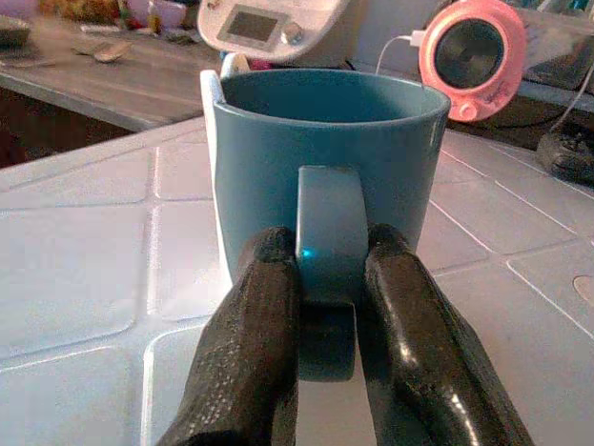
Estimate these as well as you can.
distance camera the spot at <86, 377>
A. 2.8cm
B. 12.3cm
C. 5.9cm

B

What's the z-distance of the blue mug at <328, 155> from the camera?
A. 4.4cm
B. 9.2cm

B

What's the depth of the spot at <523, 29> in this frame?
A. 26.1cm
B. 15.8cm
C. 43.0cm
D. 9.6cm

C

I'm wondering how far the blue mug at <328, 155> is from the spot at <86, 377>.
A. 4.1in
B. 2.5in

A

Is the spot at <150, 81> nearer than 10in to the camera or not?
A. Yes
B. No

B

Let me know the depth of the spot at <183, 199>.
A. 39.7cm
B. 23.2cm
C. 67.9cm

B

